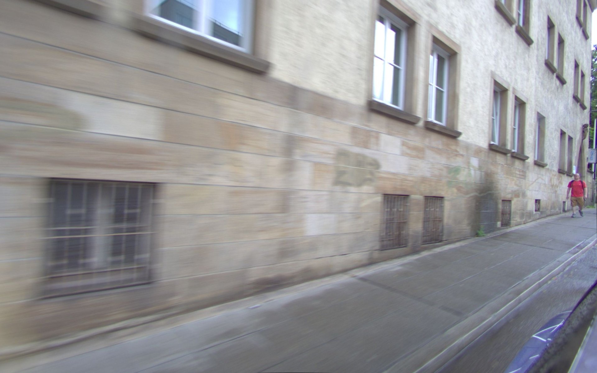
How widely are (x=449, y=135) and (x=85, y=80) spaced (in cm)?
665

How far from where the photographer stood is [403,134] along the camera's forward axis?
565 cm

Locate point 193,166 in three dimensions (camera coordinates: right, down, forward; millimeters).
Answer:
(-1047, -168, 3193)

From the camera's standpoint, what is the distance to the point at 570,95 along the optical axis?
1418 cm

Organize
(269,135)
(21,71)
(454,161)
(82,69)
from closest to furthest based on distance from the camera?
(21,71) → (82,69) → (269,135) → (454,161)

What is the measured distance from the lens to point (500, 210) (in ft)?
28.6

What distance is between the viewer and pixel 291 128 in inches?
157

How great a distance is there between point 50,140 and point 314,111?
9.56 feet

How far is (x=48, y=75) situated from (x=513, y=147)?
11076mm

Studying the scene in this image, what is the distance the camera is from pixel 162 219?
3021 mm

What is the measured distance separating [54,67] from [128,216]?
1356mm

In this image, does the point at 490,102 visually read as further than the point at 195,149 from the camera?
Yes

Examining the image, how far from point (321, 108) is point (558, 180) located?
13.9 meters

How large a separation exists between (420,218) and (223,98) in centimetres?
449

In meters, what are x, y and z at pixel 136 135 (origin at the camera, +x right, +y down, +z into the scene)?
(-1.47, -0.42, 2.87)

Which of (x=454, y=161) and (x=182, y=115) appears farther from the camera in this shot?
(x=454, y=161)

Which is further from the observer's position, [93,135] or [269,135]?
[269,135]

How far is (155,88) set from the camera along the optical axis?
2.95m

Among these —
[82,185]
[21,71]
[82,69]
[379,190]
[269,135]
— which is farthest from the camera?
[379,190]

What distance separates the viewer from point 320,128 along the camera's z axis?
4304 millimetres

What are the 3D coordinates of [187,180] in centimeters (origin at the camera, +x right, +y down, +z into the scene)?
(-109, -2, 315)

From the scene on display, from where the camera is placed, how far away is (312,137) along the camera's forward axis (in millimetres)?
4254

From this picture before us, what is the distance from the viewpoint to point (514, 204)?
962 centimetres
